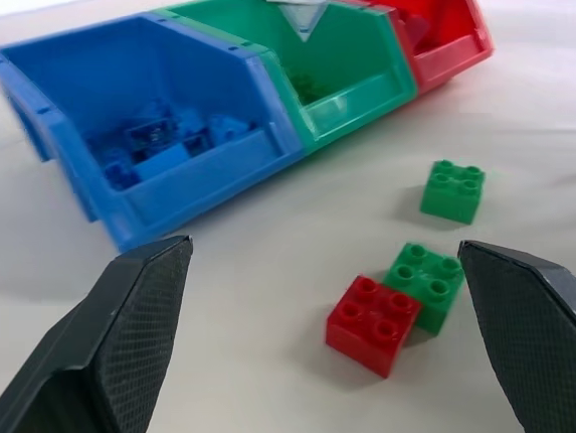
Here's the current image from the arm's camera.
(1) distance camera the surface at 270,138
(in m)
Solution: 0.240 m
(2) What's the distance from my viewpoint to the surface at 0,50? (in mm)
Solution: 255 mm
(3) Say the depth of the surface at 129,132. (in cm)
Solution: 29.3 cm
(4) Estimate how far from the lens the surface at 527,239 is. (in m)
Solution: 0.228 m
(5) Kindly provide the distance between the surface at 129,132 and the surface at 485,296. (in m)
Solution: 0.272 m
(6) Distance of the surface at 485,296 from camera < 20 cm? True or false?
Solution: True
